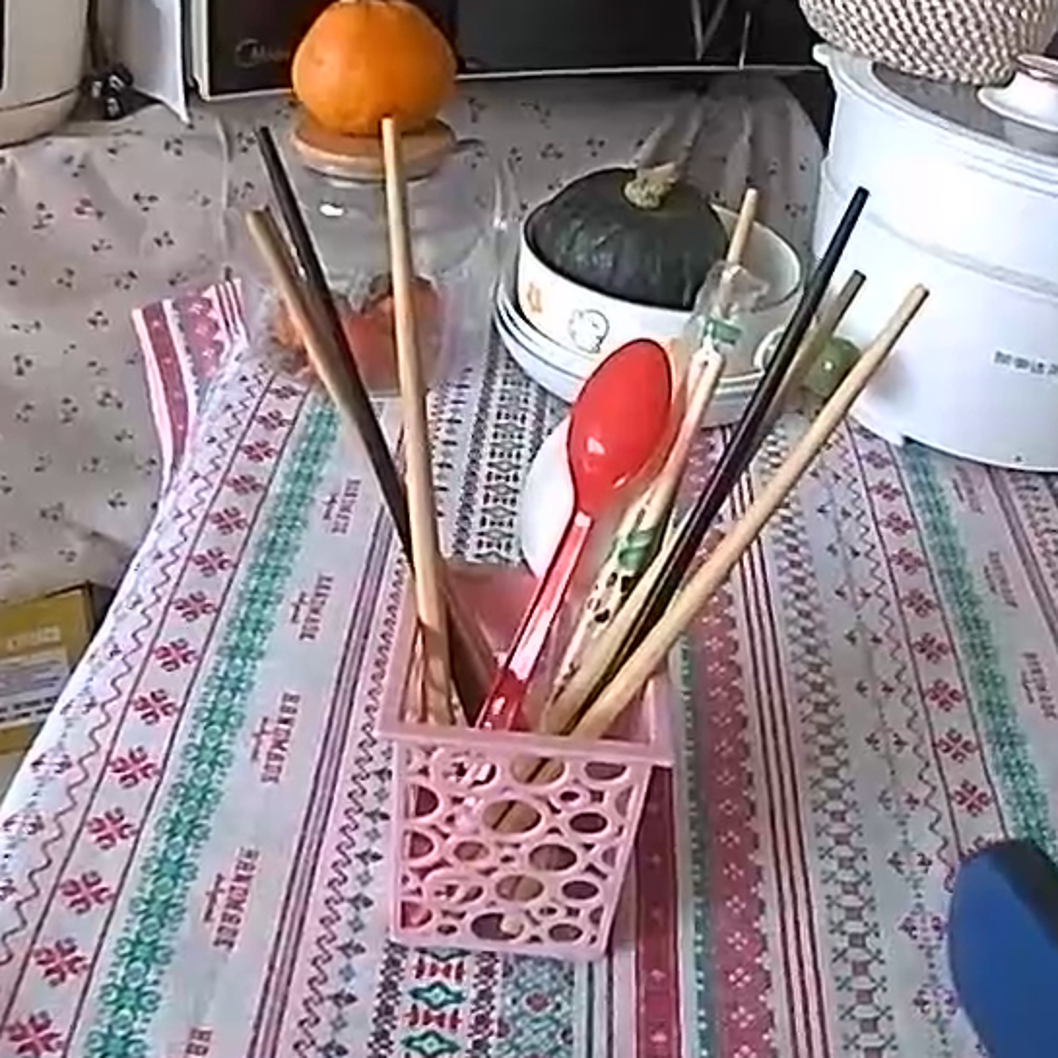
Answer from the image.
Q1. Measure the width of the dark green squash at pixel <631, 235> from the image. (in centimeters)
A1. To fit around the dark green squash at pixel <631, 235>, the fingers should spread 9 centimeters.

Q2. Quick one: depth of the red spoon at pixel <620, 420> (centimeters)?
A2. Measured from the camera, the red spoon at pixel <620, 420> is 32 centimeters away.

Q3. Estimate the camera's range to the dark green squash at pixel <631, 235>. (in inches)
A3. The distance between the lens and the dark green squash at pixel <631, 235> is 22 inches.

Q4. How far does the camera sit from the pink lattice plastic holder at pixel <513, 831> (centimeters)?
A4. The distance from the camera to the pink lattice plastic holder at pixel <513, 831> is 32 centimeters.

